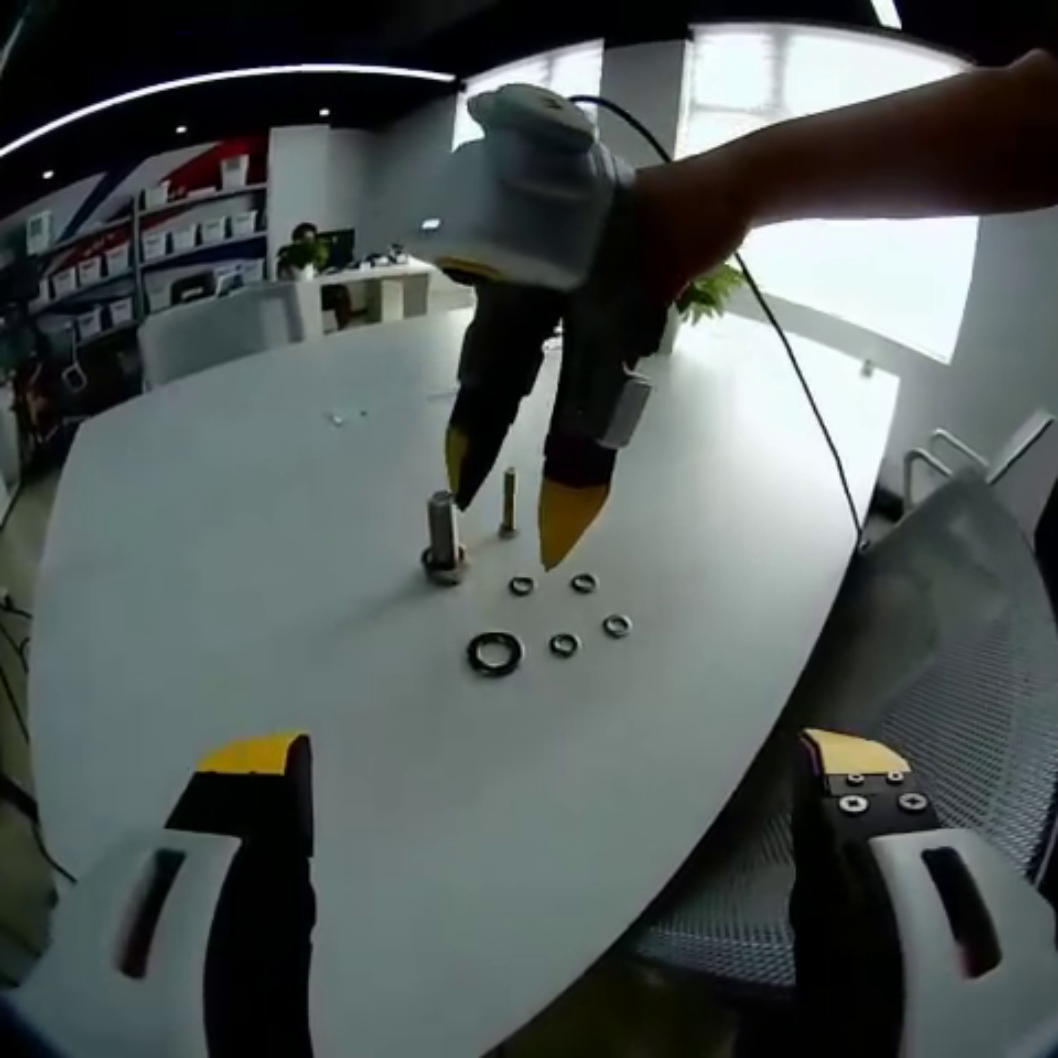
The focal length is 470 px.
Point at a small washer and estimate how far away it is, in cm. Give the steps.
Location: (481, 640)
Edges: (468, 653), (523, 653)
Apparent span = 523 - 468 = 55 px
Physical span ≈ 3.6 cm
Distance = focal length * physical span / apparent span = 470 * 3.6 / 55 = 30.8 cm
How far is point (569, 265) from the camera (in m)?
0.145
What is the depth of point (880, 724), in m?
0.227
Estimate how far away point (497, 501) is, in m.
0.438
